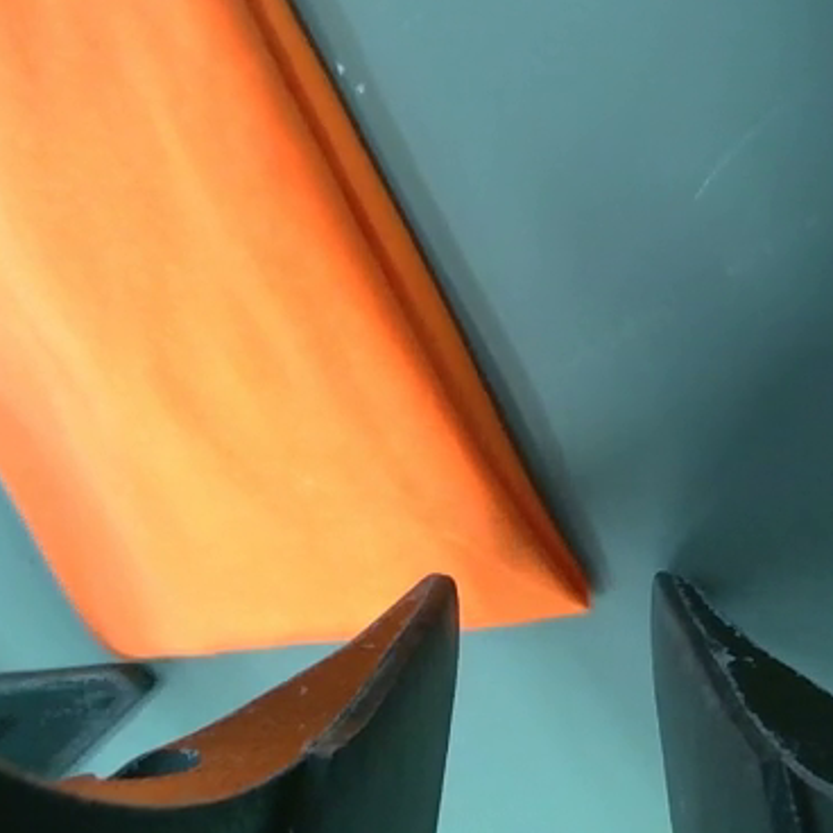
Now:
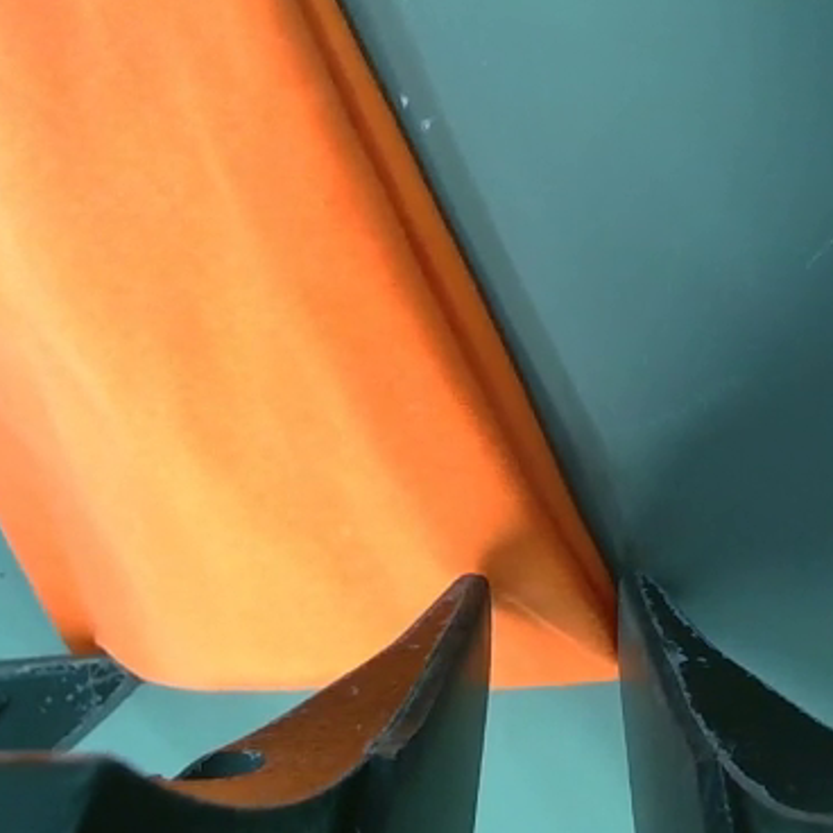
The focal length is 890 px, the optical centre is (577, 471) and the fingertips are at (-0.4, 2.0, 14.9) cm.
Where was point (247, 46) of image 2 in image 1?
[192, 22]
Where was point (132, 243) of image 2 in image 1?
[111, 218]
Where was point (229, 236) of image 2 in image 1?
[191, 205]
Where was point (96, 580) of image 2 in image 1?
[99, 553]
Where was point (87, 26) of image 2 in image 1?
[49, 10]
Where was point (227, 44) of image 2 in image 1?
[175, 21]
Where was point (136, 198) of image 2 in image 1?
[103, 171]
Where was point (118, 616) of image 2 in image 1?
[122, 586]
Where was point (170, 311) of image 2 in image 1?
[141, 279]
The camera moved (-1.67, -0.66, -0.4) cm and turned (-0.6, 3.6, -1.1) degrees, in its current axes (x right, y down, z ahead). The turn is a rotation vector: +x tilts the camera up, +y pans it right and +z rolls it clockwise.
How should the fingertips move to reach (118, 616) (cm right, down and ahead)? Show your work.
Same point in image 1: (122, 586)
Lens distortion: small
With the camera's turn undone = (122, 586) rotated by (0.6, -3.6, 1.1) degrees = (48, 571)
Shift in x = 48 - 118 = -70 px
Pixels from centre = 48 - 577 = -529 px
Depth = (focal length * move right - pixels from centre * move ahead) / shift = (890 * (-1.67) - (-529) * (-0.4)) / (-70) = (-1486.3 - 211.6) / (-70) = -1697.9 / (-70) = 24.3 cm
Right of the camera = (x - centre x) * depth / focal length = (118 - 577) * 24.3 / 890 = -12.5 cm
Down from the camera = (y - centre y) * depth / focal length = (616 - 471) * 24.3 / 890 = 4.0 cm
Offset = (right, down, depth) - fingertips = (-12.5, 4.0, 24.3) - (-0.4, 2.0, 14.9) = (-12.1, 2.0, 9.4) cm
Is that point where the fingertips would close? no
